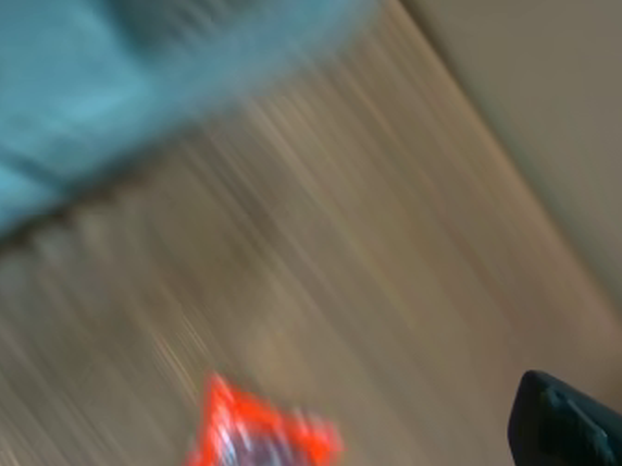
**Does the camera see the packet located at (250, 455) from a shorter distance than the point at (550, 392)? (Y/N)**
N

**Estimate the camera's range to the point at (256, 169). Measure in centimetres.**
51.2 centimetres from the camera.

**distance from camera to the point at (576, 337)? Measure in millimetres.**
604 millimetres, roughly.

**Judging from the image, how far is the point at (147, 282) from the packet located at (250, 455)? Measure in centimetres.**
Looks like 15.5 centimetres.

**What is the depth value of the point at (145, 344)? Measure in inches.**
17.8 inches.

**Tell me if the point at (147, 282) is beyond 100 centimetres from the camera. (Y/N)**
N

